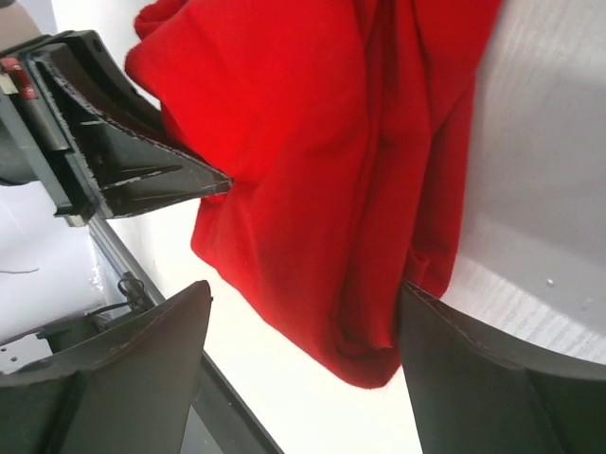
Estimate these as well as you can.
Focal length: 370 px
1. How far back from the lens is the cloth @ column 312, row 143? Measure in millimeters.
133 millimeters
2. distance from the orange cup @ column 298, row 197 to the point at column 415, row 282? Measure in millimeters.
No orange cup in view
